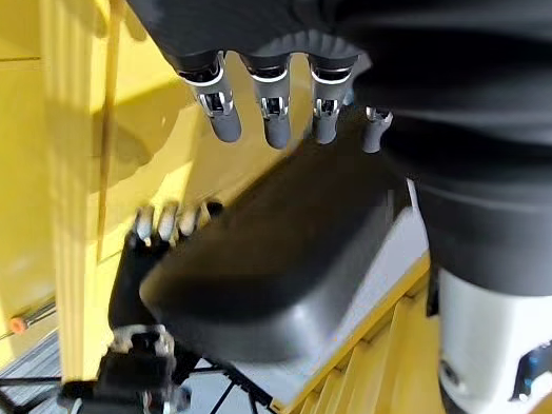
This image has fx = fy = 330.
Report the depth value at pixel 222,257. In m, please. Estimated at 0.169 m.
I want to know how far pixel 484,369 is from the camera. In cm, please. Roughly 7.7 cm.
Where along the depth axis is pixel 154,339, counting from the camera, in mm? Depth: 224 mm.
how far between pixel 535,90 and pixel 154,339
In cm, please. My estimate is 23.9 cm.
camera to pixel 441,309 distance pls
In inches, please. About 3.2 in from the camera.
